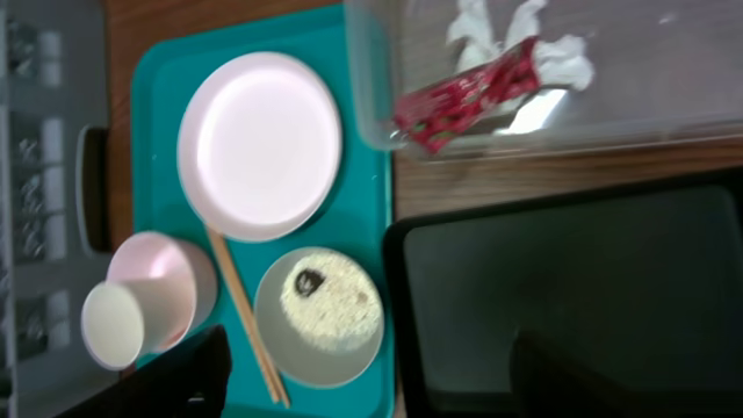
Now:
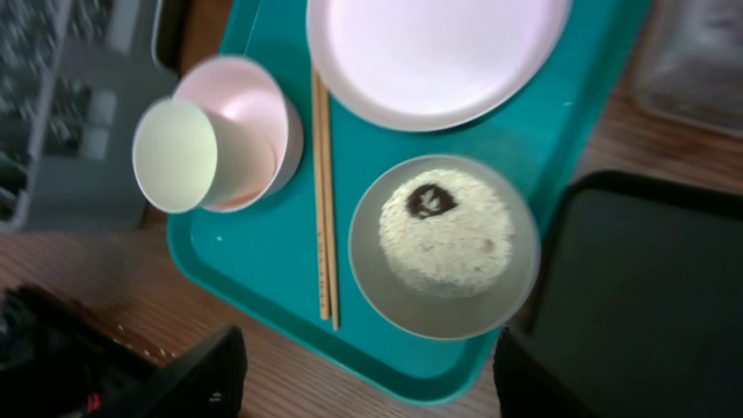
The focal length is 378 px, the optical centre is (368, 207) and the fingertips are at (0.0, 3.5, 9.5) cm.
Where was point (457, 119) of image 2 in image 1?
[307, 214]
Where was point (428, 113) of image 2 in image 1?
[290, 217]
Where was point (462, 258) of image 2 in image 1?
[349, 313]
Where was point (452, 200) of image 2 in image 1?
[320, 276]
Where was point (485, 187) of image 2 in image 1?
[339, 258]
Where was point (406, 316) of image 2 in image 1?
[330, 374]
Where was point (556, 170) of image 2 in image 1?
[382, 225]
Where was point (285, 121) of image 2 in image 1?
[187, 267]
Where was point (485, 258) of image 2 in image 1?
[365, 306]
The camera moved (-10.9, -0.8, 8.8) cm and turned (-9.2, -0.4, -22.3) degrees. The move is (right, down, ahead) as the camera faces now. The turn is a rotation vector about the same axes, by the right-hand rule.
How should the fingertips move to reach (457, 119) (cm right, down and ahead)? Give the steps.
In image 1: (307, 214)
Lens distortion: small
Without the rotation = (307, 214) rotated by (9.2, 0.4, 22.3) degrees = (322, 131)
Parallax in x = 322 - 457 = -135 px
Pixels from centre = 322 - 368 = -46 px
Depth = (focal length * move right - pixels from centre * move ahead) / parallax = (378 * (-10.9) - (-46) * 8.8) / (-135) = (-4120.2 - (-404.8)) / (-135) = -3715.4 / (-135) = 27.5 cm
Right of the camera = (x - centre x) * depth / focal length = (457 - 368) * 27.5 / 378 = 6.5 cm
Down from the camera = (y - centre y) * depth / focal length = (119 - 207) * 27.5 / 378 = -6.4 cm
From the fingertips = (right, down, depth) - fingertips = (6.5, -6.4, 27.5) - (0.0, 3.5, 9.5) = (6.5, -9.9, 18.0) cm
Would closing now pinch that exact spot? no
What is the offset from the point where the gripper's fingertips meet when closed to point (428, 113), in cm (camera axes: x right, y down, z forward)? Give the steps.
In image 1: (290, 217)
Lens distortion: small
Without the rotation = (290, 217) rotated by (9.2, 0.4, 22.3) degrees = (305, 127)
Parallax in x = 305 - 428 = -123 px
Pixels from centre = 305 - 368 = -63 px
Depth = (focal length * move right - pixels from centre * move ahead) / parallax = (378 * (-10.9) - (-63) * 8.8) / (-123) = (-4120.2 - (-554.4)) / (-123) = -3565.8 / (-123) = 29.0 cm
Right of the camera = (x - centre x) * depth / focal length = (428 - 368) * 29.0 / 378 = 4.6 cm
Down from the camera = (y - centre y) * depth / focal length = (113 - 207) * 29.0 / 378 = -7.2 cm
From the fingertips = (right, down, depth) - fingertips = (4.6, -7.2, 29.0) - (0.0, 3.5, 9.5) = (4.6, -10.7, 19.5) cm
Would closing now pinch that exact spot? no
